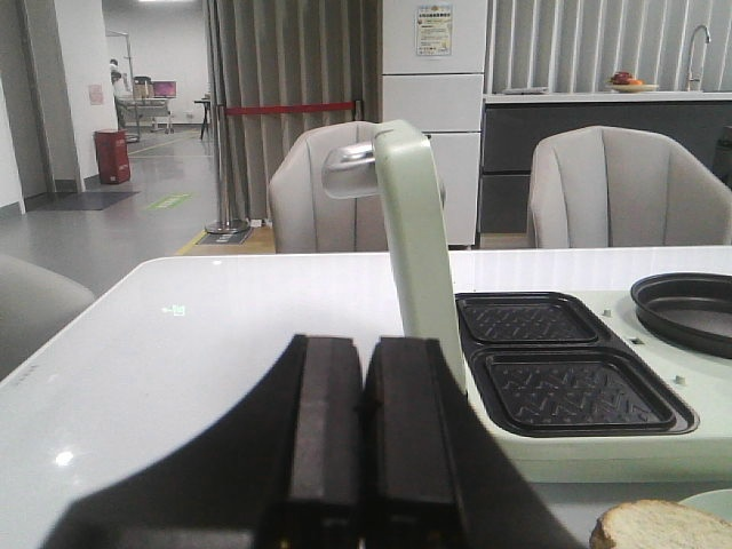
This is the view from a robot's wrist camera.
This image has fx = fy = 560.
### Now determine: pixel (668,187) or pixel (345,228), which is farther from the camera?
pixel (345,228)

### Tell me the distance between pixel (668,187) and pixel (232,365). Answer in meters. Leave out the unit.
1.21

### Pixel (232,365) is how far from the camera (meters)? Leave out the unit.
0.58

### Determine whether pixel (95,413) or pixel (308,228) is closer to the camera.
pixel (95,413)

